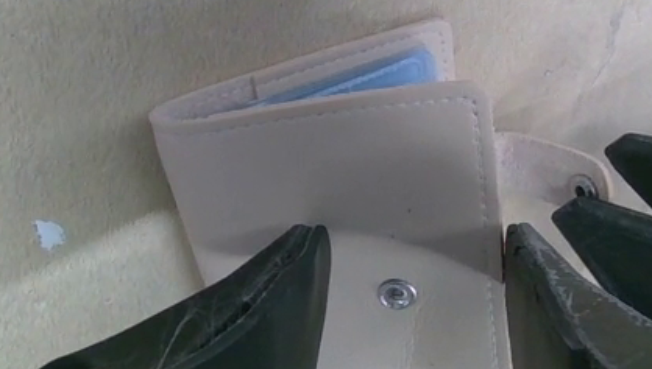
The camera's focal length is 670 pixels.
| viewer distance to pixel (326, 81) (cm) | 17 |
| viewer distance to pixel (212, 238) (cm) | 16 |
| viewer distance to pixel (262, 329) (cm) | 10 |
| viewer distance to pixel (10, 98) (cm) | 14 |
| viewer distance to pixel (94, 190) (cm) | 16 |
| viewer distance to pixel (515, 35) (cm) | 20 |
